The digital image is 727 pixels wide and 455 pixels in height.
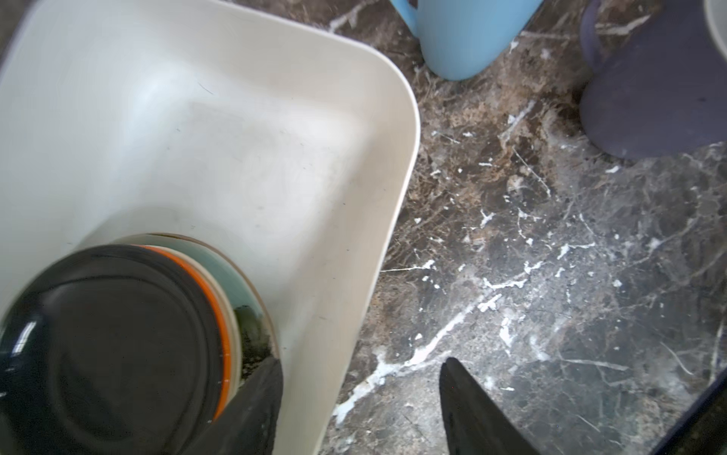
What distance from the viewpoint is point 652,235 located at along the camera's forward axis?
19.5 centimetres

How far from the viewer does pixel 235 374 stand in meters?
0.17

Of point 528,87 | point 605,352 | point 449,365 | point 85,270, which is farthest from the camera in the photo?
point 528,87

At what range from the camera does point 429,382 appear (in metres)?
0.19

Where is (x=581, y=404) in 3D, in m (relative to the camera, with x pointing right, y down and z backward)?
(0.161, 0.121, -0.186)

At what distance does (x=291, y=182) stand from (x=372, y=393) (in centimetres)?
16.8

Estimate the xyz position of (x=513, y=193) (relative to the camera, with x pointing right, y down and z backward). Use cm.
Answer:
(12.2, -2.5, -20.4)

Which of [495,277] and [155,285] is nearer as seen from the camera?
[155,285]

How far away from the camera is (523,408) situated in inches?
7.40

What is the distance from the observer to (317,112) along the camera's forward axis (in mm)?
214

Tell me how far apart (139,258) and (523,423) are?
0.948ft

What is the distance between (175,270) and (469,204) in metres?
0.22

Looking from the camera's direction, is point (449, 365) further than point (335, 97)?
No

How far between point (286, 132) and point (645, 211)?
0.29 metres

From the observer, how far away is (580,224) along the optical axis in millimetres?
199

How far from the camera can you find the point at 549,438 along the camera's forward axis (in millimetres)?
185

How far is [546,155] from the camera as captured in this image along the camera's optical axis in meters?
0.21

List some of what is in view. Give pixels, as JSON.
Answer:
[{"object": "bin", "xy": [369, 245]}]
